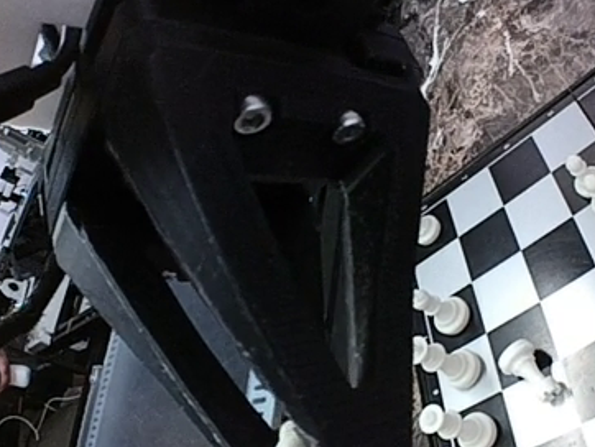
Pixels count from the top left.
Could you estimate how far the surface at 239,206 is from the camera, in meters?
Roughly 0.086 m from the viewpoint.
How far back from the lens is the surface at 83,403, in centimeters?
Its depth is about 73.6 cm.
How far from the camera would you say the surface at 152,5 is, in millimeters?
89 mm, roughly.
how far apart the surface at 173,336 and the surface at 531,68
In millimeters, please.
About 312 mm.
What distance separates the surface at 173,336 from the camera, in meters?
Looks like 0.108 m.
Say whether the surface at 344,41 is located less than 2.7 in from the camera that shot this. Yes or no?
No.
